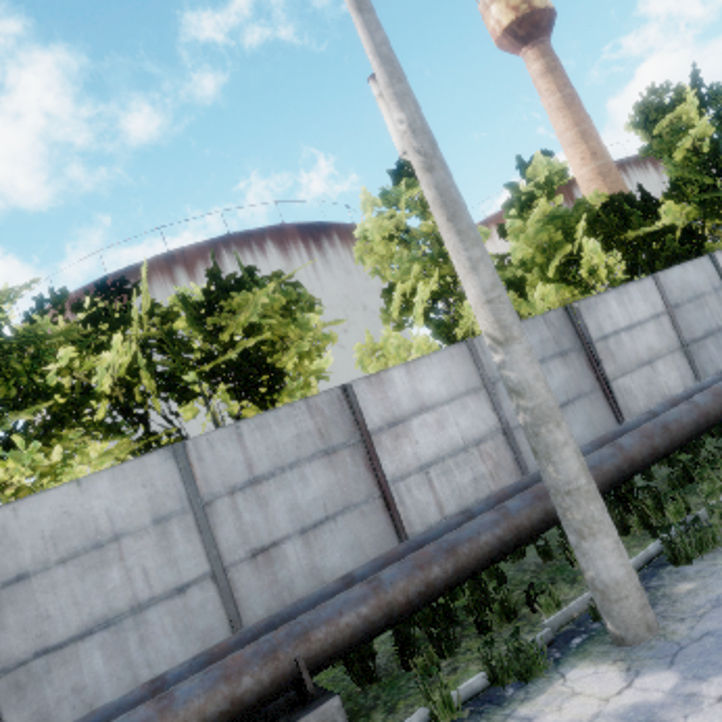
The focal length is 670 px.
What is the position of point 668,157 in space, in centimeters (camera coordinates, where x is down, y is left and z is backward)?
(-745, -1126, -2315)

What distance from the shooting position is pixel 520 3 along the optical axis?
6791 cm

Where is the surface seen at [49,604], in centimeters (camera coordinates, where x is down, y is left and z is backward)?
(299, 387, -892)

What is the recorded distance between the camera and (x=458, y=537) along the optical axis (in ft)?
27.5

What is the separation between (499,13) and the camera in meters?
69.3

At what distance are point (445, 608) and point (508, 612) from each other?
3.73ft

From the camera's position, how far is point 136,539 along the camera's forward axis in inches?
374

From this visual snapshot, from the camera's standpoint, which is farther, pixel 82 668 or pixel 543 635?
pixel 82 668

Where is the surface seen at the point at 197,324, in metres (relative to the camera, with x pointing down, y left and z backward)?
(-0.83, 3.38, -14.15)

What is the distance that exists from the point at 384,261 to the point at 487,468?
6542mm

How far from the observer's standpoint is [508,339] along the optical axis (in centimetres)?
690

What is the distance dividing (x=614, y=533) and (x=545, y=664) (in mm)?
1486

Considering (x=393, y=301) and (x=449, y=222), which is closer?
(x=449, y=222)

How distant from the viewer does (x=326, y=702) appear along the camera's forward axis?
7.13 metres

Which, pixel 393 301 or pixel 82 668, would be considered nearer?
pixel 82 668

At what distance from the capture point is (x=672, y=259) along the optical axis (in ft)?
59.8

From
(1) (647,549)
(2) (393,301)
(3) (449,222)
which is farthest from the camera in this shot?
(2) (393,301)

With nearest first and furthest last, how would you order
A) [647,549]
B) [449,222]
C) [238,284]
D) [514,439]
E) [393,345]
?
[449,222], [647,549], [514,439], [238,284], [393,345]

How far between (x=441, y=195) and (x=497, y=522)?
4.20 m

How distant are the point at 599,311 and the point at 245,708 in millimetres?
10847

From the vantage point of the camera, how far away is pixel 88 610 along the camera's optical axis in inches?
358

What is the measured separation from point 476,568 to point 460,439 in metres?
4.13

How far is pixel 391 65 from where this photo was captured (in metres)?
7.29
